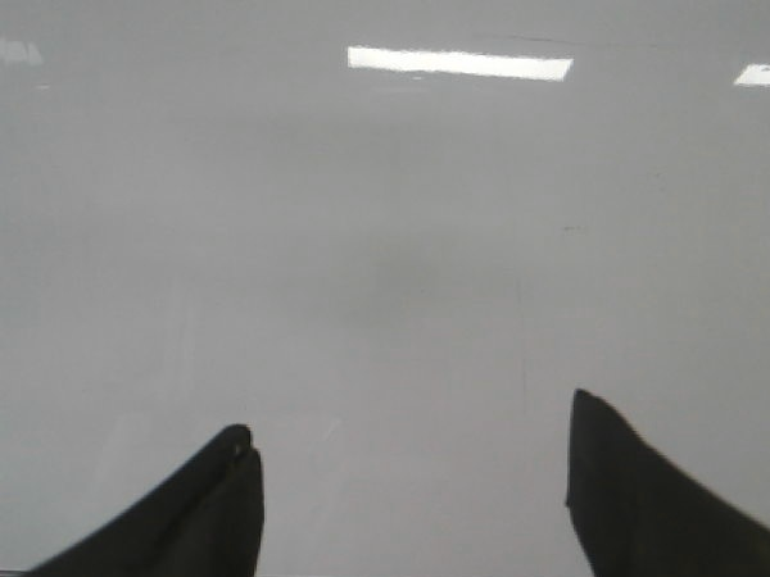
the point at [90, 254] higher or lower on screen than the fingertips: higher
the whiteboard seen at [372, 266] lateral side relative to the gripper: left
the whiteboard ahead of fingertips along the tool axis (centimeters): 24.5
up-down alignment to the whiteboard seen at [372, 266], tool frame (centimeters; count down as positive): 4.1
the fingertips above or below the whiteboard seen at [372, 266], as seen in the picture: below
